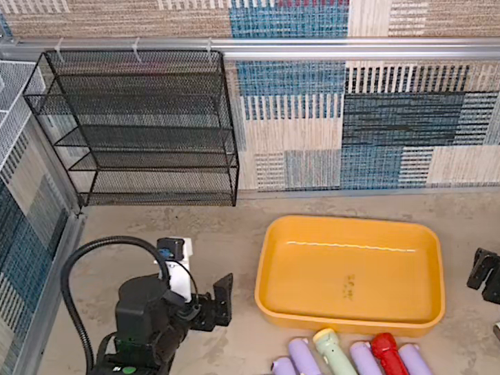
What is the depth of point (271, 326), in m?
0.985
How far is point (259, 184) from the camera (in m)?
1.246
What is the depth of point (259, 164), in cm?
120.2
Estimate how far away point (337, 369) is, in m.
0.923
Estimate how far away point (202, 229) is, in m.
1.169
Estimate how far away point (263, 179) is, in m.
1.232
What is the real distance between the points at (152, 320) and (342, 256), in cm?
55.3
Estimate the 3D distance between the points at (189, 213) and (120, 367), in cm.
61.5
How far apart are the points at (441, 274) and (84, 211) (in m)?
0.829
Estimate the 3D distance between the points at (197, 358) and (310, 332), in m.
0.216
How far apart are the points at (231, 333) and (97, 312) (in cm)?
27.5
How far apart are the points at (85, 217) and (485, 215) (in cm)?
92.5
